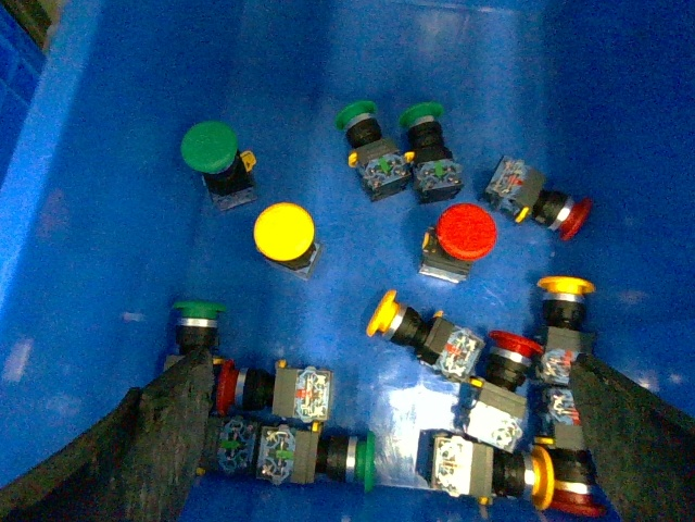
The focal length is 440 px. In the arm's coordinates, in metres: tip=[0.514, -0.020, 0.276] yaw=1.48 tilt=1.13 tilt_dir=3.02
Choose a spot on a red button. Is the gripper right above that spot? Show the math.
Red button: at (466, 231)
Spot straight below the gripper: (335, 489)
Gap right in the image ≈ 0.074 m
Gap up in the image ≈ 0.134 m
Image right, in the arm's axes = (cos(yaw), sin(yaw)) = (cos(1.48), sin(1.48)) = (0.091, 0.996)
Image up, in the arm's axes = (-sin(yaw), cos(yaw)) = (-0.996, 0.091)
Move = gap right × image right + gap up × image up = 0.074 × (0.091, 0.996) + 0.134 × (-0.996, 0.091) = (-0.127, 0.086) m
New position = tip + move = (0.514, -0.020) + (-0.127, 0.086) = (0.387, 0.066) m
Distance to move = √((-0.127)² + 0.086²) = 0.153 m
Lined up (within 0.02 m)? 0.153 ≥ 0.02, so no
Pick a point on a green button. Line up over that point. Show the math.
Green button: at (209, 147)
Spot straight below the gripper: (335, 489)
Gap right in the image ≈ -0.094 m
Gap up in the image ≈ 0.185 m
Image right, in the arm's axes = (cos(yaw), sin(yaw)) = (cos(1.48), sin(1.48)) = (0.091, 0.996)
Image up, in the arm's axes = (-sin(yaw), cos(yaw)) = (-0.996, 0.091)
Move = gap right × image right + gap up × image up = -0.094 × (0.091, 0.996) + 0.185 × (-0.996, 0.091) = (-0.193, -0.077) m
New position = tip + move = (0.514, -0.020) + (-0.193, -0.077) = (0.321, -0.097) m
Distance to move = √((-0.193)² + (-0.077)²) = 0.208 m
Lined up already (within 0.02 m)? 0.208 ≥ 0.02, so no
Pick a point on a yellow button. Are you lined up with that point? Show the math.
Yellow button: at (285, 231)
Spot straight below the gripper: (335, 489)
Gap right in the image ≈ -0.040 m
Gap up in the image ≈ 0.132 m
Image right, in the arm's axes = (cos(yaw), sin(yaw)) = (cos(1.48), sin(1.48)) = (0.091, 0.996)
Image up, in the arm's axes = (-sin(yaw), cos(yaw)) = (-0.996, 0.091)
Move = gap right × image right + gap up × image up = -0.040 × (0.091, 0.996) + 0.132 × (-0.996, 0.091) = (-0.135, -0.028) m
New position = tip + move = (0.514, -0.020) + (-0.135, -0.028) = (0.379, -0.048) m
Distance to move = √((-0.135)² + (-0.028)²) = 0.138 m
Lined up (within 0.02 m)? 0.138 ≥ 0.02, so no
